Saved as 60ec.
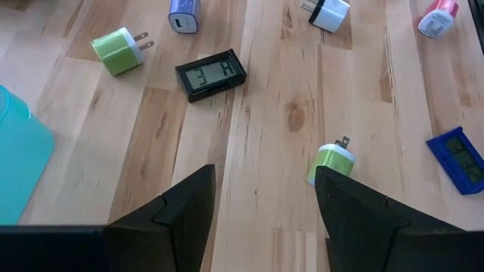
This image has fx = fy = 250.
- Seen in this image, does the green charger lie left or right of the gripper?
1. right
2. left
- 2
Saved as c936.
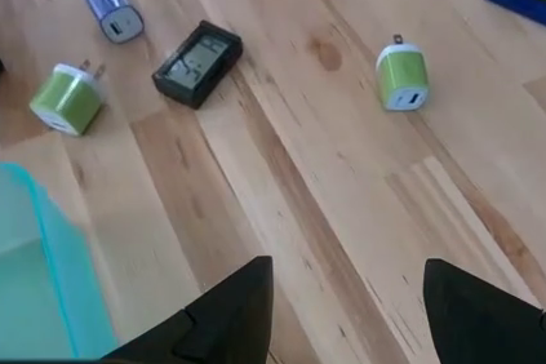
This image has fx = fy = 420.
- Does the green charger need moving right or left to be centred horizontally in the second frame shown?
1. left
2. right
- 1
